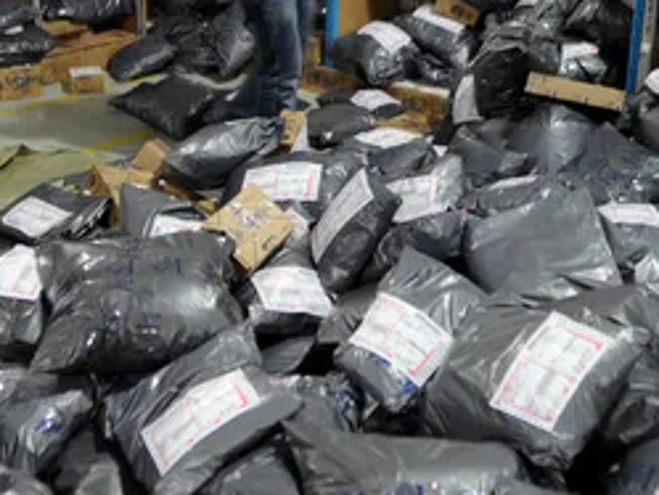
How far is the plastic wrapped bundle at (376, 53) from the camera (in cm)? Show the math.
Edge pixels: (333, 53), (418, 53)
Real size ≈ 37.6 cm
Size in pixels = 418 - 333 = 85 px
Focal length ≈ 1080 px
Distance from the camera = focal length * real size / size in pixels = 1080 * 37.6 / 85 = 477.7 cm
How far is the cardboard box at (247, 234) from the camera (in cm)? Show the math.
Edge pixels: (236, 262), (293, 214)
Real size ≈ 19.9 cm
Size in pixels = sqrt((293 - 236)^2 + (262 - 214)^2) = 75 px
Distance from the camera = focal length * real size / size in pixels = 1080 * 19.9 / 75 = 286.6 cm
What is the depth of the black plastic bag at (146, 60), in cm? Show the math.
Edge pixels: (110, 78), (172, 42)
Real size ≈ 35.9 cm
Size in pixels = sqrt((172 - 110)^2 + (78 - 42)^2) = 72 px
Distance from the camera = focal length * real size / size in pixels = 1080 * 35.9 / 72 = 538.5 cm
